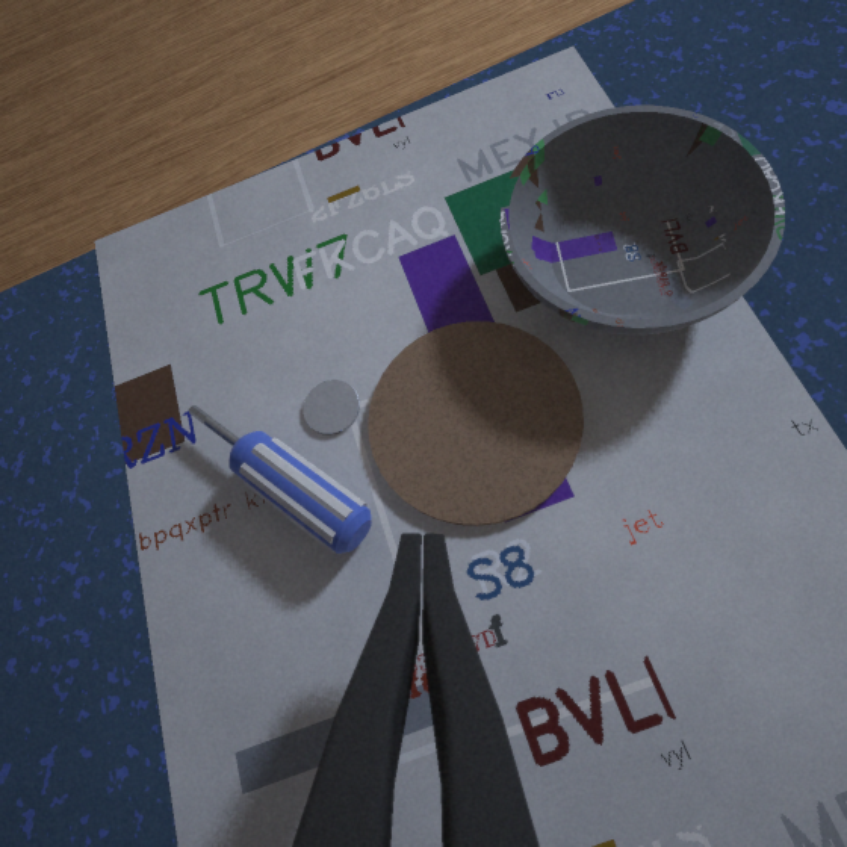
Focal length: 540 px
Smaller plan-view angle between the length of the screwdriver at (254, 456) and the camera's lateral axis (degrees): 36
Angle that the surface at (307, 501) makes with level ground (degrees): 8
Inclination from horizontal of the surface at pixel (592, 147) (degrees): 62
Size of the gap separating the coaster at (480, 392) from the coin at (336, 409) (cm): 0.5
